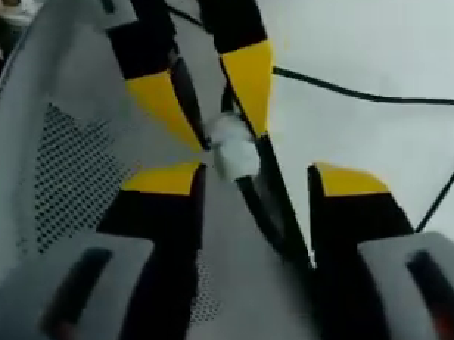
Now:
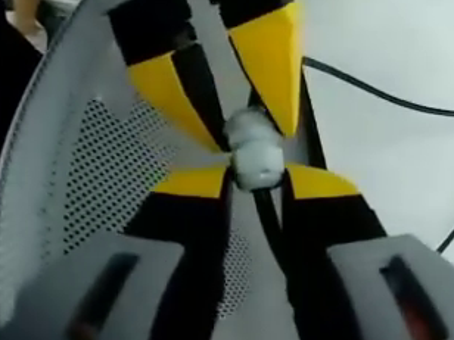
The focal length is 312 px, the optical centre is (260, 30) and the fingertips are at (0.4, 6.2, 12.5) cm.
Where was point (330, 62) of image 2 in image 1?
[286, 66]
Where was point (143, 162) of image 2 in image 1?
[104, 163]
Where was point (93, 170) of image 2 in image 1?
[58, 172]
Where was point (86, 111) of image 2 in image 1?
[46, 118]
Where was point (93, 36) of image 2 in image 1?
[50, 49]
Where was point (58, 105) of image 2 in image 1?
[21, 112]
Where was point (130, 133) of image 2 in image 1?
[89, 137]
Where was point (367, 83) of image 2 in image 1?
[322, 80]
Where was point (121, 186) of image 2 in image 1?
[84, 187]
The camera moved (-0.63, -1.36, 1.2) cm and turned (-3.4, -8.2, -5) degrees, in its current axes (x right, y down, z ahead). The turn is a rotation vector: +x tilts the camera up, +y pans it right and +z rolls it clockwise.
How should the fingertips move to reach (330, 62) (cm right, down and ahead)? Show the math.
In image 1: (286, 66)
Lens distortion: too large to triangulate
Depth ~ 37.5 cm
Right of the camera ~ 8.6 cm
Down from the camera ~ 3.9 cm
From the fingertips = (right, down, depth) - fingertips = (8.6, 3.9, 37.5) - (0.4, 6.2, 12.5) = (8.2, -2.3, 25.0) cm
Is that point where the fingertips would close? no
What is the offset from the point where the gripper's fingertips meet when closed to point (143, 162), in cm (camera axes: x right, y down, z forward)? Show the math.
In image 1: (104, 163)
Lens distortion: too large to triangulate
Depth ~ 16.9 cm
Right of the camera ~ -7.1 cm
Down from the camera ~ 8.1 cm
From the fingertips = (right, down, depth) - fingertips = (-7.1, 8.1, 16.9) - (0.4, 6.2, 12.5) = (-7.5, 1.9, 4.4) cm
Is that point where the fingertips would close? no
